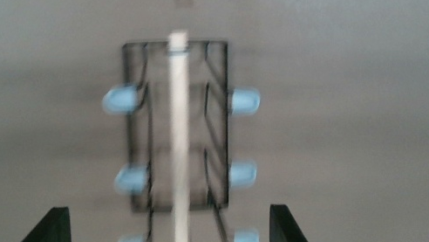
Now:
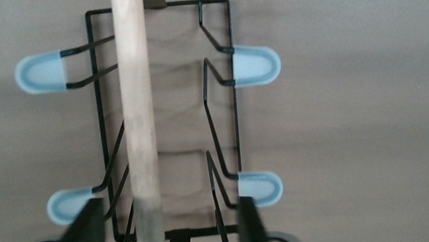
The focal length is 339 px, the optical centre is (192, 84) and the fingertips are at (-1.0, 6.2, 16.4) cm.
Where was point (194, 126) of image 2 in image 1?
[196, 130]
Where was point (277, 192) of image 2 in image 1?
[252, 180]
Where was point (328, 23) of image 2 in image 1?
[295, 61]
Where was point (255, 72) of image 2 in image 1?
[245, 106]
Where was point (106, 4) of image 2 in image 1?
[138, 40]
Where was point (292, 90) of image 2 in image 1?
[267, 108]
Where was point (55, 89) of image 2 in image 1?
[125, 110]
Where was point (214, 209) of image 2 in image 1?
[207, 191]
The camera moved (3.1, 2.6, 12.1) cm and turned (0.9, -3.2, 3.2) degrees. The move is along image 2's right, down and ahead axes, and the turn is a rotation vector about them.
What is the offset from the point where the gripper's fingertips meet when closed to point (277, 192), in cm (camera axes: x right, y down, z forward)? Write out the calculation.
In image 1: (252, 180)
Lens distortion: small, but the shift is too small to rely on once the turn is undone
Estimated depth: about 18.4 cm
Right of the camera = (x - centre x) * depth / focal length = (277 - 192) * 18.4 / 339 = 4.6 cm
Down from the camera = (y - centre y) * depth / focal length = (192 - 84) * 18.4 / 339 = 5.9 cm
Offset = (right, down, depth) - fingertips = (4.6, 5.9, 18.4) - (-1.0, 6.2, 16.4) = (5.6, -0.3, 2.0) cm
Would closing now pinch that exact spot? no
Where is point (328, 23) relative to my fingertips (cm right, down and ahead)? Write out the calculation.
In image 1: (295, 61)
Lens distortion: small
With the camera's turn undone = (295, 61) rotated by (-0.9, 3.2, -3.2) degrees = (315, 60)
Parallax in y = 60 - 23 = 37 px
Pixels from centre = 60 - 84 = -24 px
Depth = (focal length * move down - pixels from centre * move ahead) / parallax = (339 * 2.6 - (-24) * 12.1) / 37 = (881.4 - (-290.4)) / 37 = 1171.8 / 37 = 31.7 cm
Right of the camera = (x - centre x) * depth / focal length = (328 - 192) * 31.7 / 339 = 12.7 cm
Down from the camera = (y - centre y) * depth / focal length = (23 - 84) * 31.7 / 339 = -5.7 cm
Offset = (right, down, depth) - fingertips = (12.7, -5.7, 31.7) - (-1.0, 6.2, 16.4) = (13.7, -11.9, 15.3) cm
Would closing now pinch that exact spot? no
